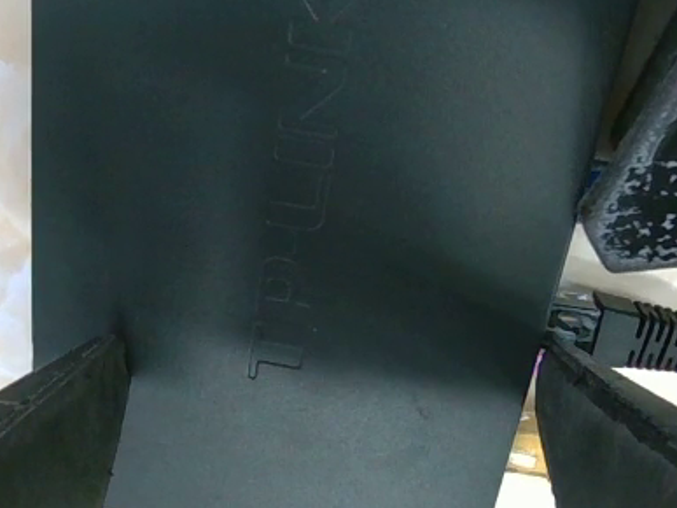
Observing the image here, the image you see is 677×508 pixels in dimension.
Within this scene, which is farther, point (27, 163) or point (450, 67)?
point (27, 163)

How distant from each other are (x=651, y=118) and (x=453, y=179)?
3.3 cm

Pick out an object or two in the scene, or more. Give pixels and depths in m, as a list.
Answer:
- slim gap straddling black plug (639, 337): 0.150 m

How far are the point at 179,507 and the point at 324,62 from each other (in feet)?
0.322

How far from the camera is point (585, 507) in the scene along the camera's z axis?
120 millimetres

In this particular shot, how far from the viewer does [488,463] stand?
5.95 inches

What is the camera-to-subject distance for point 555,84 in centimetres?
12.4

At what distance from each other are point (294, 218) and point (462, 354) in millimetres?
41

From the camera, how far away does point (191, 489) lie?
6.26 inches

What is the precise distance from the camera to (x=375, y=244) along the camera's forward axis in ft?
0.449

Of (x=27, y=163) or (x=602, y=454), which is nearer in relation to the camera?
(x=602, y=454)

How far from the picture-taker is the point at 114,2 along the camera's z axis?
12.5cm

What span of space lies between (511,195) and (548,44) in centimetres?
2.6

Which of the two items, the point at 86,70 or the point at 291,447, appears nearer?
the point at 86,70

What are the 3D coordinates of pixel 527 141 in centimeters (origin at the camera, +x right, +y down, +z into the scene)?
(3.2, -1.9, 12.8)

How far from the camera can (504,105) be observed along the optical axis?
0.414 feet

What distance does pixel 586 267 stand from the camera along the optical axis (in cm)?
16.1

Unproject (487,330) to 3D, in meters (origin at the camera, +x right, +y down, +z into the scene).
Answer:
(0.028, 0.014, 0.141)
